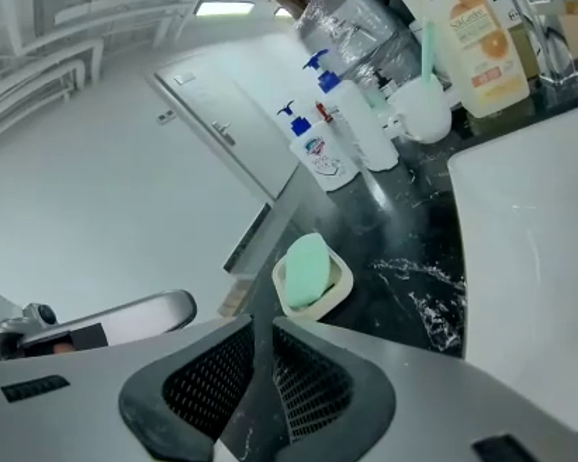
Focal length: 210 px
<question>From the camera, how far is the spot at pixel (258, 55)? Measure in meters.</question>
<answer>Approx. 2.74 meters</answer>
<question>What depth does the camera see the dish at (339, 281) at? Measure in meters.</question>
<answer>Approx. 0.19 meters</answer>
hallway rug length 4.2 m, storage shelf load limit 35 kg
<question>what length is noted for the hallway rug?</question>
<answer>The hallway rug is listed as 4.2 m long.</answer>
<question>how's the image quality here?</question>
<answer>Bright but a bit soft, with a tilted wide-angle view</answer>
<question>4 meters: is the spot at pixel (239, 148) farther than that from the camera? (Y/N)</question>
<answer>N</answer>
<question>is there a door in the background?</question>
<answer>Yes, there's a closed door on the back wall.</answer>
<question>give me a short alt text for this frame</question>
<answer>Tilted wrist-camera view of a gripper near a green bar in a cream dish on a dark marbled counter, with pump bottles behind it.</answer>
